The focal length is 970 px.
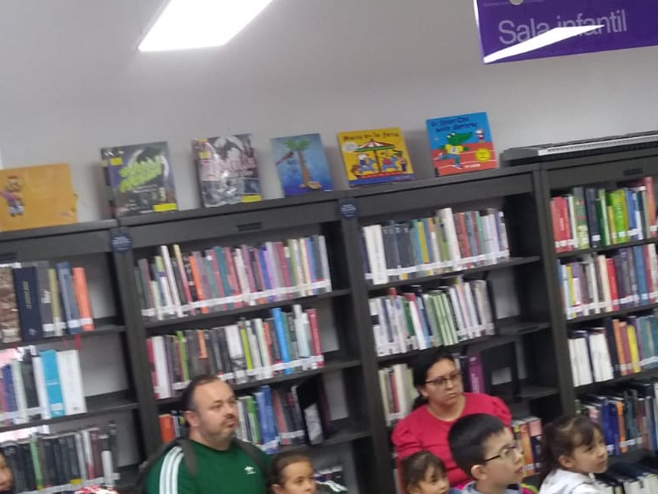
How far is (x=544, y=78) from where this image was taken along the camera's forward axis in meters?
5.38

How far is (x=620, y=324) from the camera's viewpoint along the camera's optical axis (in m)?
5.11

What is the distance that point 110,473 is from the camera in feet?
13.9

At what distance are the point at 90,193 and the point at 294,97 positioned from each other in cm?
111

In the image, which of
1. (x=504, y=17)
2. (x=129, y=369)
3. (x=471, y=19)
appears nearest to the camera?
(x=504, y=17)

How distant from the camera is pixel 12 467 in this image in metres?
4.14

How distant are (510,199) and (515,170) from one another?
36 centimetres

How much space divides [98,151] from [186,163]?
0.41 meters

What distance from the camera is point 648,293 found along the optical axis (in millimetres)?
5179

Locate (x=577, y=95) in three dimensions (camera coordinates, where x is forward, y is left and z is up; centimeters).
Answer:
(544, -139, 84)

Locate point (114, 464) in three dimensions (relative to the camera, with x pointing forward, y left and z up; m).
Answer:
(4.29, 0.94, -0.96)

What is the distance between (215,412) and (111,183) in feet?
4.05

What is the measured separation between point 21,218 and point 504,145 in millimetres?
2540

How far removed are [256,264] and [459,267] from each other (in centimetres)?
104

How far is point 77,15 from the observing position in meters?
4.65

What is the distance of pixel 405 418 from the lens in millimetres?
4473

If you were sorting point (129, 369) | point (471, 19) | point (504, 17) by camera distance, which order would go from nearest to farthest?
point (504, 17) → point (129, 369) → point (471, 19)

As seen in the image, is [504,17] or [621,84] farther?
[621,84]

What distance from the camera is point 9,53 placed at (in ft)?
14.9

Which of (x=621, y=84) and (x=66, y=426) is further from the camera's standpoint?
(x=621, y=84)

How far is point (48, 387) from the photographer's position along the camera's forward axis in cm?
419

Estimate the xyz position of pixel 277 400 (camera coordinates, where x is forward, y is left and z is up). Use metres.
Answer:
(4.54, 0.24, -0.72)
